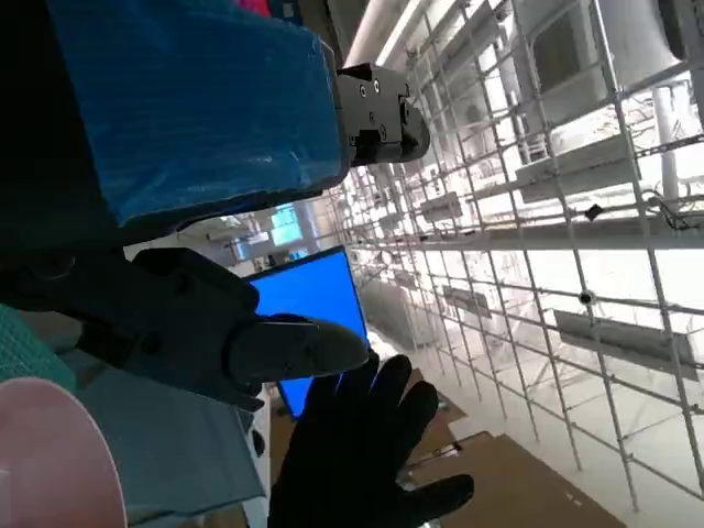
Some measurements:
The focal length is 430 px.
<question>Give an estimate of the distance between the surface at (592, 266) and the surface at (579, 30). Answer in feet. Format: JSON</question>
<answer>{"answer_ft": 5.2}</answer>
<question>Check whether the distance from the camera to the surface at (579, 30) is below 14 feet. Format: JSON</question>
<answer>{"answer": true}</answer>
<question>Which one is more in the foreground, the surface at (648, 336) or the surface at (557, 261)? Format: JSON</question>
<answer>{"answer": "surface at (648, 336)"}</answer>
